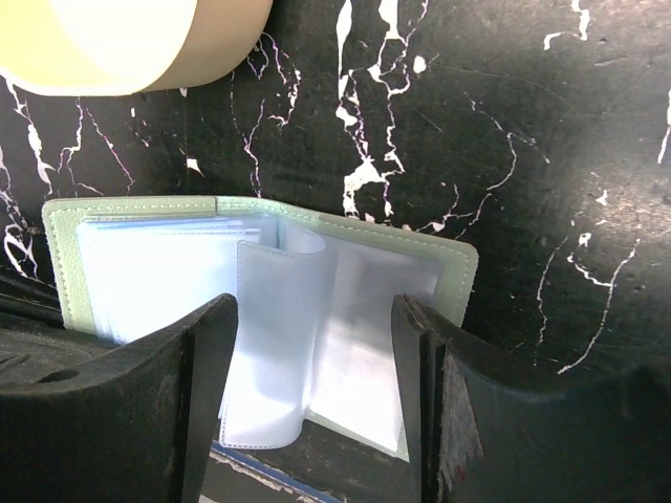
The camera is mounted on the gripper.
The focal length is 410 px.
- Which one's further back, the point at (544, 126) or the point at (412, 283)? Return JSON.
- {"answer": "point at (412, 283)"}
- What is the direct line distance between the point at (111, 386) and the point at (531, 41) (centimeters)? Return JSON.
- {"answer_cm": 13}
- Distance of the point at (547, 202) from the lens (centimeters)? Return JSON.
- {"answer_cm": 12}
